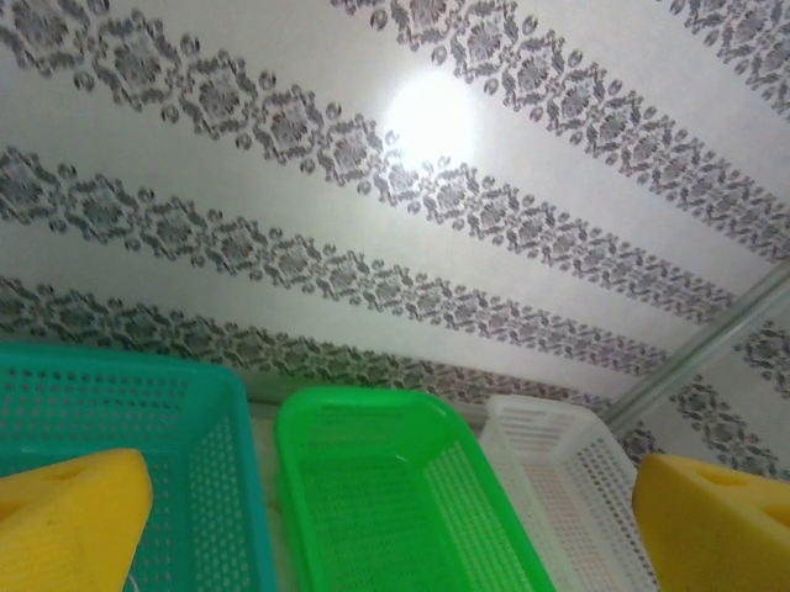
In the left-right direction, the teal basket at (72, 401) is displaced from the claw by 28.3 centimeters to the left.
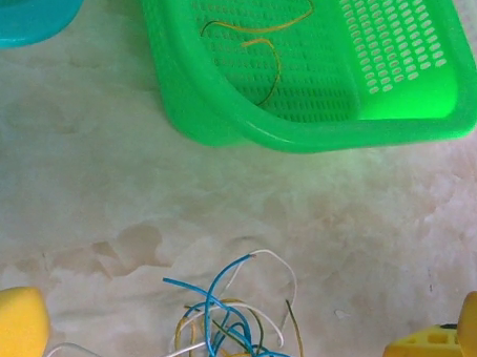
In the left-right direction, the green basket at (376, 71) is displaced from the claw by 11.2 centimeters to the right.
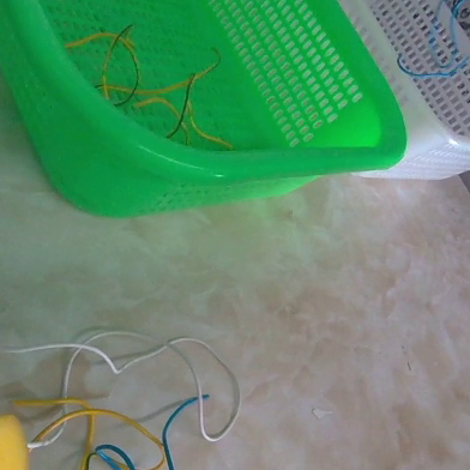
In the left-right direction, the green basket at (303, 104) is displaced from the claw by 3.4 centimeters to the right.
